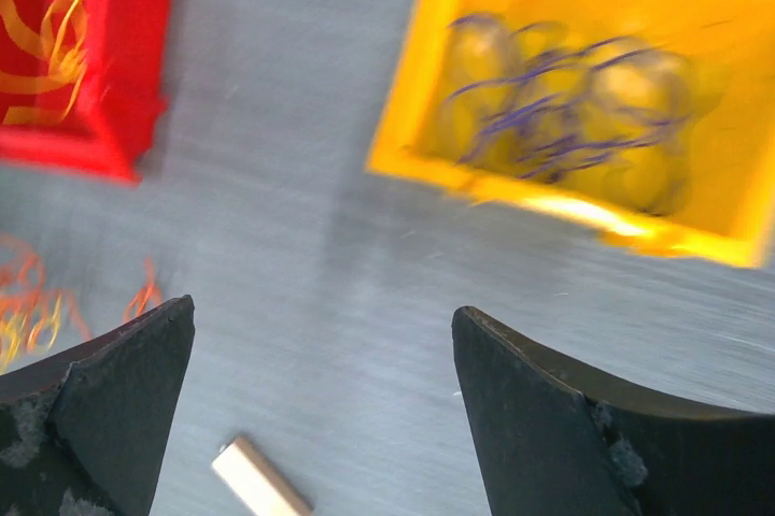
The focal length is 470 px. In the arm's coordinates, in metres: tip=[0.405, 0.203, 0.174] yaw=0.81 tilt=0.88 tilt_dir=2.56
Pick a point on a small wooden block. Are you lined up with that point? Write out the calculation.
Small wooden block: at (242, 468)
Spot straight below the gripper: (375, 280)
Gap right in the picture: about -0.090 m
Gap up in the picture: about -0.131 m
Picture right, in the arm's axes = (cos(yaw), sin(yaw)) = (cos(0.81), sin(0.81)) = (0.689, 0.724)
Picture up, in the arm's axes = (-sin(yaw), cos(yaw)) = (-0.724, 0.689)
Move = gap right * picture right + gap up * picture up = -0.090 * (0.689, 0.724) + (-0.131) * (-0.724, 0.689) = (0.033, -0.155) m
Goal = tip + move = (0.405, 0.203) + (0.033, -0.155) = (0.438, 0.048) m
Distance to move = sqrt(0.033^2 + (-0.155)^2) = 0.158 m
Lined up (within 0.02 m)? 0.158 >= 0.02, so no
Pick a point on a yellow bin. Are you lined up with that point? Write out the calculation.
Yellow bin: at (724, 32)
Spot straight below the gripper: (375, 280)
Gap right in the picture: about 0.172 m
Gap up in the picture: about 0.125 m
Picture right, in the arm's axes = (cos(yaw), sin(yaw)) = (cos(0.81), sin(0.81)) = (0.689, 0.724)
Picture up, in the arm's axes = (-sin(yaw), cos(yaw)) = (-0.724, 0.689)
Move = gap right * picture right + gap up * picture up = 0.172 * (0.689, 0.724) + 0.125 * (-0.724, 0.689) = (0.028, 0.211) m
Goal = tip + move = (0.405, 0.203) + (0.028, 0.211) = (0.433, 0.414) m
Distance to move = sqrt(0.028^2 + 0.211^2) = 0.213 m
Lined up (within 0.02 m)? 0.213 >= 0.02, so no
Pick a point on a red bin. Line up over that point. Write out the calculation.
Red bin: at (40, 69)
Spot straight below the gripper: (375, 280)
Gap right in the picture: about -0.246 m
Gap up in the picture: about 0.152 m
Picture right, in the arm's axes = (cos(yaw), sin(yaw)) = (cos(0.81), sin(0.81)) = (0.689, 0.724)
Picture up, in the arm's axes = (-sin(yaw), cos(yaw)) = (-0.724, 0.689)
Move = gap right * picture right + gap up * picture up = -0.246 * (0.689, 0.724) + 0.152 * (-0.724, 0.689) = (-0.280, -0.073) m
Goal = tip + move = (0.405, 0.203) + (-0.280, -0.073) = (0.125, 0.130) m
Distance to move = sqrt((-0.280)^2 + (-0.073)^2) = 0.289 m
Lined up before moving (within 0.02 m)? 0.289 >= 0.02, so no
